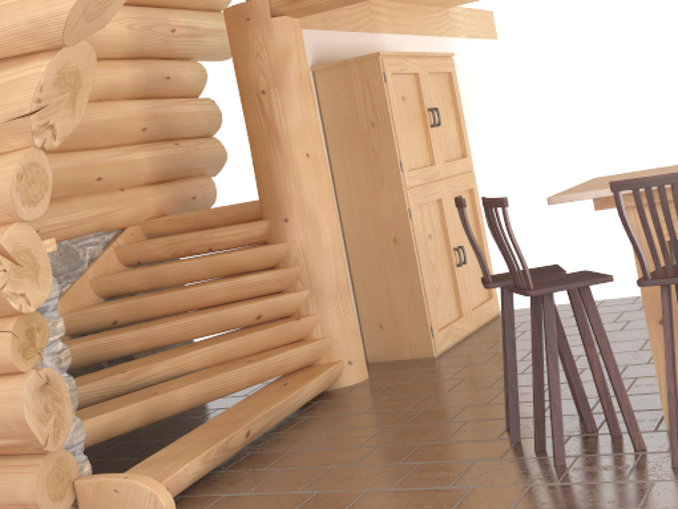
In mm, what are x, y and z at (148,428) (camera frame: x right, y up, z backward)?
(-1363, -1244, -8409)

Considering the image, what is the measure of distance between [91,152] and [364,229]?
2255mm

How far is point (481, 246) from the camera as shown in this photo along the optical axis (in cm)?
1079

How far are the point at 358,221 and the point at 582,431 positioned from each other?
3393 mm

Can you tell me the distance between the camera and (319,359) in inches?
342

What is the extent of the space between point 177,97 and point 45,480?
4825 millimetres

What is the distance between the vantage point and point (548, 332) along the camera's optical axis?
19.3 ft

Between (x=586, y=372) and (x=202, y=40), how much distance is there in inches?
176

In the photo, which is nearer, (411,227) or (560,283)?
(560,283)

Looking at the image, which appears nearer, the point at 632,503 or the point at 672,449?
the point at 632,503

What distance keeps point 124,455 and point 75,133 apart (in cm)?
235

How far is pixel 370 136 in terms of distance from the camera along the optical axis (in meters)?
9.26

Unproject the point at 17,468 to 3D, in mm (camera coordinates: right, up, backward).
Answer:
(-1610, -1077, -5856)

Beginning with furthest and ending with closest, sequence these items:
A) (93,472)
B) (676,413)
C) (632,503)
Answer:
(93,472)
(676,413)
(632,503)

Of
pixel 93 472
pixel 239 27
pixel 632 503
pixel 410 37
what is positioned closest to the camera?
pixel 632 503

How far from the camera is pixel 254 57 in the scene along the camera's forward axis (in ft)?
28.1

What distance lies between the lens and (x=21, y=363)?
5.75 meters

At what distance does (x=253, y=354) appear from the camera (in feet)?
27.3

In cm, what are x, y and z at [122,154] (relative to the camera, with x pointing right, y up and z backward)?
(-166, 76, -892)

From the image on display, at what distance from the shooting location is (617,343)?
8651 mm

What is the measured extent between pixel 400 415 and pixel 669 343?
2338 millimetres

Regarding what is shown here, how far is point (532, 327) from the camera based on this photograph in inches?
240

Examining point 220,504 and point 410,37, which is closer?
point 220,504
